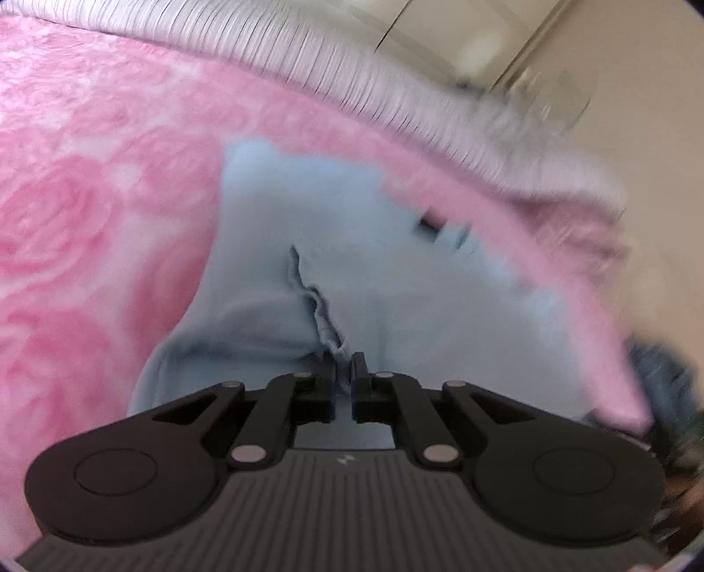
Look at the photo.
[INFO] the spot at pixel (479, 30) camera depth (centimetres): 134
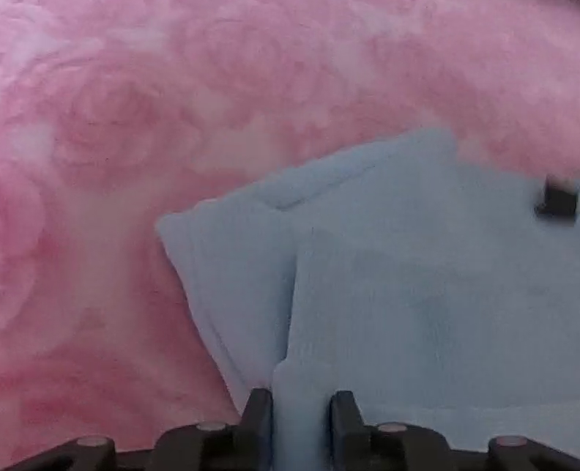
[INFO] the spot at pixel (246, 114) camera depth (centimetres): 31
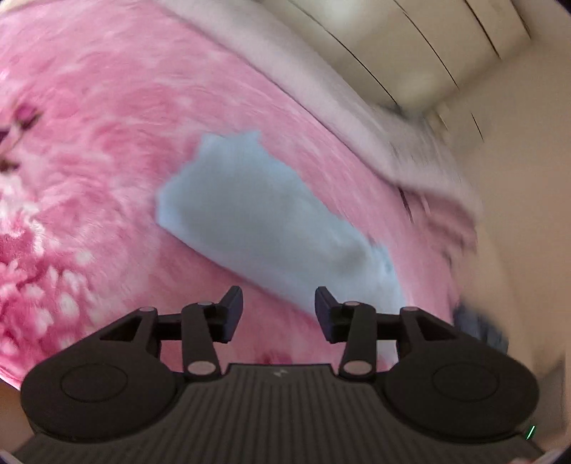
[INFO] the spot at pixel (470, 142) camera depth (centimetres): 146
